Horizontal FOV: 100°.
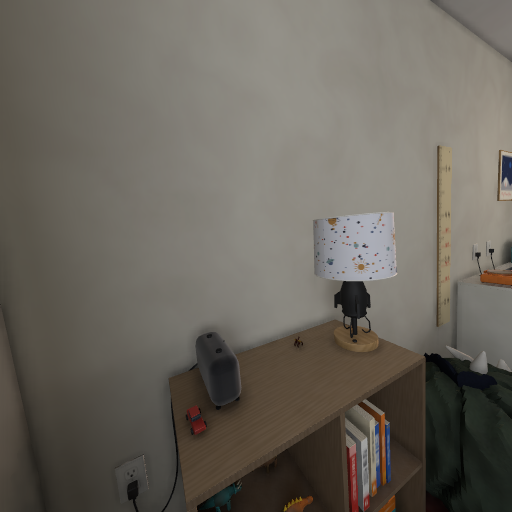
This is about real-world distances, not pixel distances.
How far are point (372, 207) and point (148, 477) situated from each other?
1.421 meters

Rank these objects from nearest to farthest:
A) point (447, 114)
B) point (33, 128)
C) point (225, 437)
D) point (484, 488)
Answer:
point (225, 437) → point (33, 128) → point (484, 488) → point (447, 114)

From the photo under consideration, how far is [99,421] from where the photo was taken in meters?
0.618

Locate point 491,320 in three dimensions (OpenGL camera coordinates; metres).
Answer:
(1.567, -0.429, -1.412)

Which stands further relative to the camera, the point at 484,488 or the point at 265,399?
the point at 484,488

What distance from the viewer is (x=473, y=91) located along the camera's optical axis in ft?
4.989

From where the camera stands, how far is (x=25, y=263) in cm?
52.9

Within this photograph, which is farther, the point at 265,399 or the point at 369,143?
the point at 369,143

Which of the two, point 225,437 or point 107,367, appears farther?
point 107,367

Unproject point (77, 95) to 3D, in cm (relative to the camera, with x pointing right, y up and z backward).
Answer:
(-46.7, 42.0, -55.5)

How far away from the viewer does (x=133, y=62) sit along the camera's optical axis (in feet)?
1.985

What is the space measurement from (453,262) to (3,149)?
2.291m

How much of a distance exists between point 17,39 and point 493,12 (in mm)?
2438

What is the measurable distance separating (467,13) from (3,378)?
9.009 feet

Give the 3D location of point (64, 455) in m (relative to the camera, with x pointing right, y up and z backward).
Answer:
(-0.529, -0.551, -0.586)

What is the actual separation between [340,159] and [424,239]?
83.8cm

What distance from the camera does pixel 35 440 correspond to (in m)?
0.557

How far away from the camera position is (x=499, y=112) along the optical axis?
174.1 centimetres

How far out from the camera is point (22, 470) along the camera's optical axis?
0.509 metres

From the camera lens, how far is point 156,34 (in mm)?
626

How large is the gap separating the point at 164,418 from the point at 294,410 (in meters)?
0.463

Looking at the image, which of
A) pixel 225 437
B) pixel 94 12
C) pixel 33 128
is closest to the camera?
pixel 225 437

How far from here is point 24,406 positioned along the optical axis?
54.3 cm
